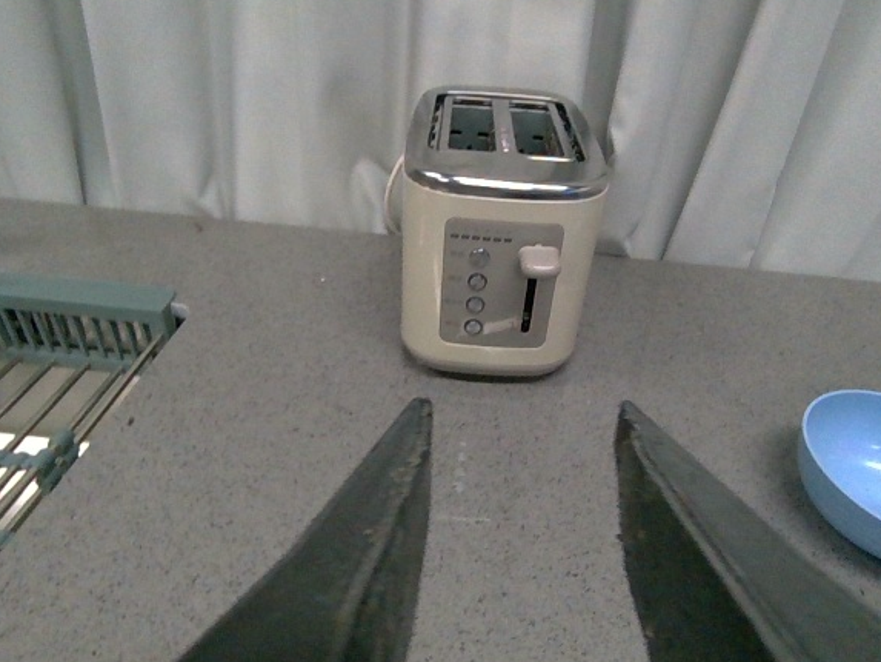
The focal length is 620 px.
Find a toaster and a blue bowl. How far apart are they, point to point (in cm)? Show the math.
Toaster: pixel (485, 182), depth ~ 41.3 cm
Blue bowl: pixel (875, 450), depth ~ 45.9 cm
Difference across the image ~ 35.3 cm
Depth difference = 45.9 - 41.3 = 4.6 cm
Straight-line distance = sqrt(difference across the image**2 + depth difference**2) = sqrt(35.3**2 + 4.6**2) = 35.6 cm
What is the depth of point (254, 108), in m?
0.678
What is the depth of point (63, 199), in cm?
76.7
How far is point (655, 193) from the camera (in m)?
0.678
